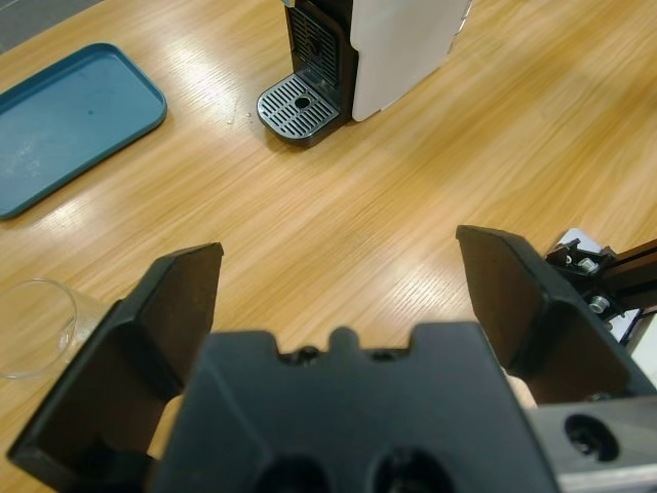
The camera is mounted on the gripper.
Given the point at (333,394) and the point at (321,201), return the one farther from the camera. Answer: the point at (321,201)
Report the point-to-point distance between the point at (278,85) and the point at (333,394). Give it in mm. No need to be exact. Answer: ~409 mm
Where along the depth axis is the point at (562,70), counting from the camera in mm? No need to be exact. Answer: ~454 mm
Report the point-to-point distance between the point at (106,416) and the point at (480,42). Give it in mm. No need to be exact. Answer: ~606 mm
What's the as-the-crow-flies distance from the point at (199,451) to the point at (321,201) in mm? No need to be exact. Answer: ~331 mm
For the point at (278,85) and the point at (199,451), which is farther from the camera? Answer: the point at (278,85)
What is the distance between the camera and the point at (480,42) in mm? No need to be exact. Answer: ~459 mm
